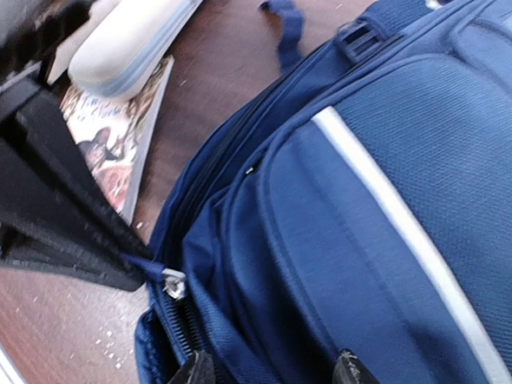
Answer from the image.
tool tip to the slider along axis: 3 cm
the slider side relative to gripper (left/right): left
